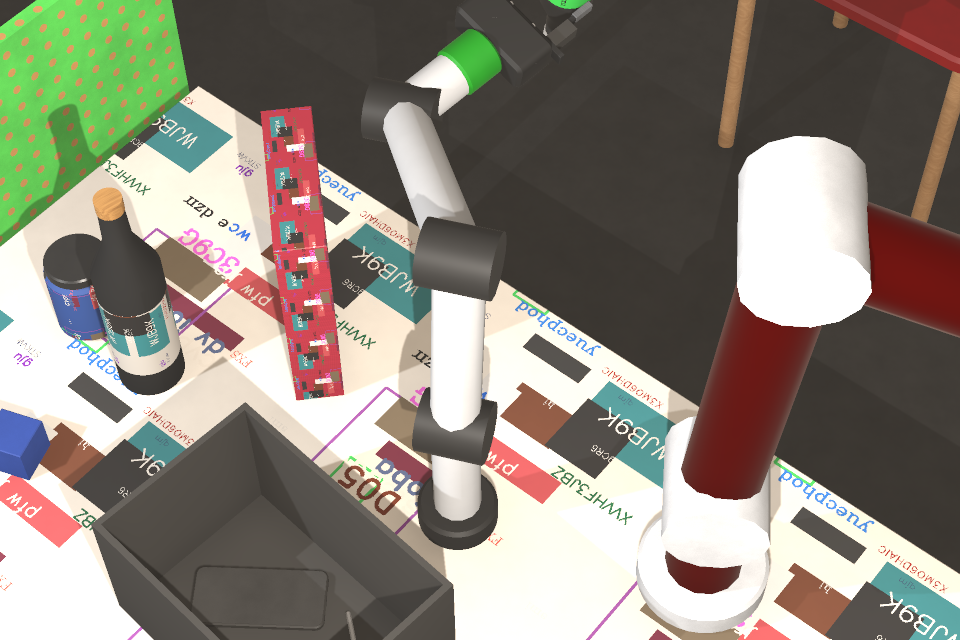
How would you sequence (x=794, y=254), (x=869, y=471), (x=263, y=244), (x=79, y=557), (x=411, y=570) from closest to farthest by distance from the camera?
(x=794, y=254)
(x=411, y=570)
(x=79, y=557)
(x=263, y=244)
(x=869, y=471)

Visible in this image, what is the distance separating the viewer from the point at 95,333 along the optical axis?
2.121 m

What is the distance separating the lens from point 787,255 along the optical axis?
141.7 centimetres

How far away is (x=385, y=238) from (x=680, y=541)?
0.622 meters

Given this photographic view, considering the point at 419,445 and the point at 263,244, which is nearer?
the point at 419,445

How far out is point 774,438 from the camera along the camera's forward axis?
1.675 meters

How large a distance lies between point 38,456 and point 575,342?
0.618 meters

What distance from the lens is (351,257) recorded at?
2.207 m

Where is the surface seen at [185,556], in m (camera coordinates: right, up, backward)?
(-0.314, -0.252, -1.964)

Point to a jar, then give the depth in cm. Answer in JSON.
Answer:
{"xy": [74, 286], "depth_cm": 205.2}

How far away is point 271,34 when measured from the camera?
11.302 ft

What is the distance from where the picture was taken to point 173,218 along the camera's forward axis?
2.245m

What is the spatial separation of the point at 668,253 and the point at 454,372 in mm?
1428

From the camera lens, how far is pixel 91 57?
2.230 metres

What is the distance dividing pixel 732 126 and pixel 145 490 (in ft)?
5.513

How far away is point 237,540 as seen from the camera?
6.484 ft

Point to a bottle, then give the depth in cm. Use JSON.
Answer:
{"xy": [134, 302], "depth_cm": 195.3}

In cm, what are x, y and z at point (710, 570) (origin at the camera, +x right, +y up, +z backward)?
(23.2, -25.3, -185.9)

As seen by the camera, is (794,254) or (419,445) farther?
(419,445)
